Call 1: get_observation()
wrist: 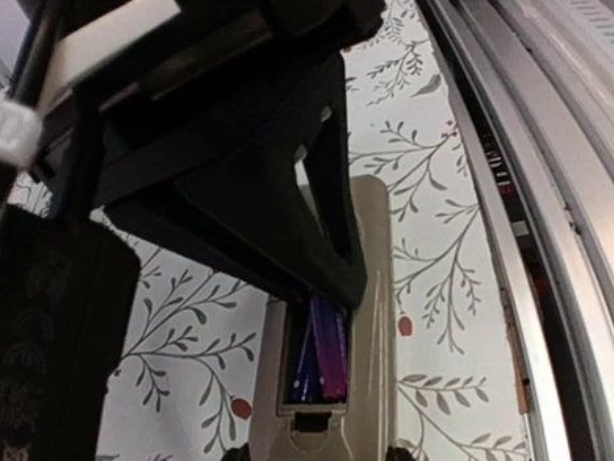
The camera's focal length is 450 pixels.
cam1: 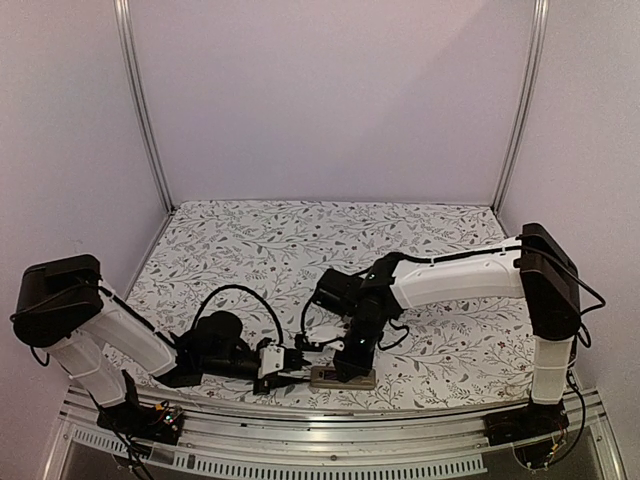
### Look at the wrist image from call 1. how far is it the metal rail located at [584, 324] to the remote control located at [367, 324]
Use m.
0.081

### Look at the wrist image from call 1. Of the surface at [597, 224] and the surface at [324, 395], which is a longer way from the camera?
surface at [597, 224]

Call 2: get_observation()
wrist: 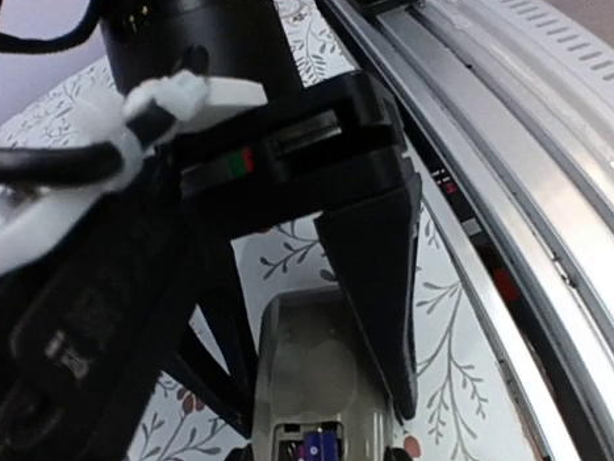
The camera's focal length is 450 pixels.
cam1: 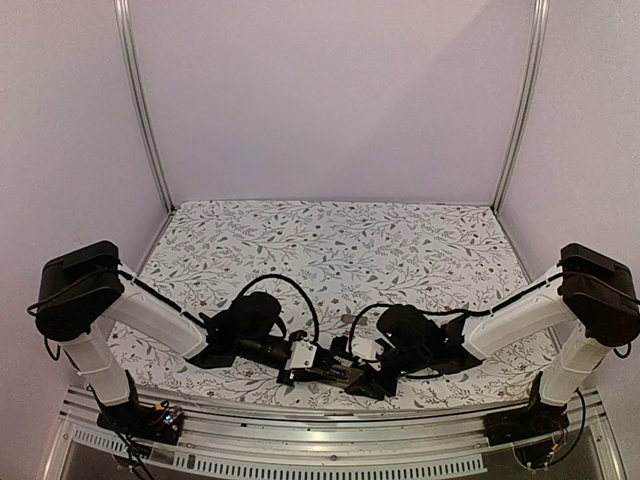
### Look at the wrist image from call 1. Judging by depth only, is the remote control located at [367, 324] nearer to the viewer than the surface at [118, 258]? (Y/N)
N

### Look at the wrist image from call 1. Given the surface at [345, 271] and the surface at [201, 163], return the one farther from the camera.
surface at [345, 271]

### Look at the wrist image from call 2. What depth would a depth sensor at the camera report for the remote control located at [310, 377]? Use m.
0.142

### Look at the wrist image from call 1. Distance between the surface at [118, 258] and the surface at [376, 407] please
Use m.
0.097

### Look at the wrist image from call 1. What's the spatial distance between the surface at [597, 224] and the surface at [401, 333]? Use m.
0.096

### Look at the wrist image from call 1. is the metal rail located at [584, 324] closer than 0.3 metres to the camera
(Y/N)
Y

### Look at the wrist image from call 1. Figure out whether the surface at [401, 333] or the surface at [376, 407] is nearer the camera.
surface at [376, 407]

